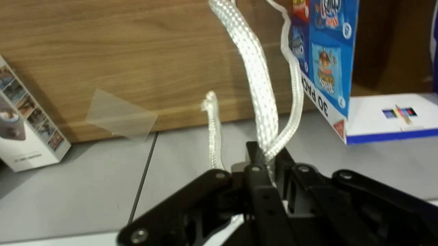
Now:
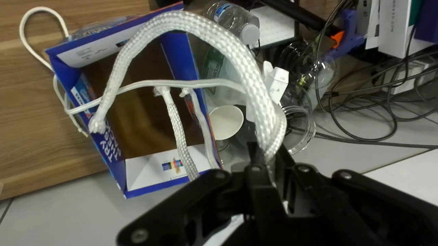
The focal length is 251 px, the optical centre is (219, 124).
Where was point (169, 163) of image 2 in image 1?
[391, 111]
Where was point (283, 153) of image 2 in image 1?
on the gripper
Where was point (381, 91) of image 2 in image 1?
out of view
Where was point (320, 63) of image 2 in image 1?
out of view
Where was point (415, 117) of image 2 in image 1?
out of view
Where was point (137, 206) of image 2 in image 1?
hidden
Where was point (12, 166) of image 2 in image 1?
[170, 97]
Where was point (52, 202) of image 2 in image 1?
[198, 142]
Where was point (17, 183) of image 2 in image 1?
[170, 116]
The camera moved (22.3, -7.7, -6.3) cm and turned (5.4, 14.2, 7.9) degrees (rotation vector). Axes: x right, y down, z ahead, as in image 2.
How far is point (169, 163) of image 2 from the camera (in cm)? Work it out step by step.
Match in image 1: (391, 111)
Lens distortion: small
Corrected for the turn = (391, 111) rotated by (-5.4, -14.2, -7.9) degrees = (310, 118)
Disparity in x = 310 − 169 = 141 px
Pixels from centre = 310 − 219 = 91 px
Depth = (focal length × move right − pixels from centre × move ahead) / disparity = (251 × 22.3 − 91 × (-6.3)) / 141 = (5597.3 − (-573.3)) / 141 = 6170.6 / 141 = 43.8 cm
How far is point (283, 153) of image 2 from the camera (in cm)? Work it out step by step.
Match in image 1: it moves with the camera, so can't triangulate
Depth by eye ≈ 14.9 cm
